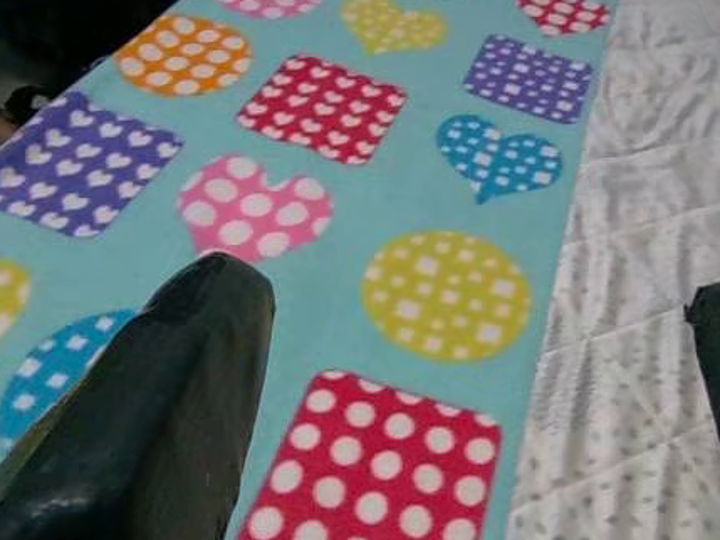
distance camera to pixel x=385, y=413 - 45.9cm
farther object (pixel x=663, y=290 | pixel x=699, y=109) - Pixel x=699, y=109
range to pixel x=215, y=475 - 8.0cm
pixel x=385, y=202 camera range - 59.7cm
pixel x=396, y=272 camera depth - 54.5cm
pixel x=130, y=431 depth value - 6.3cm
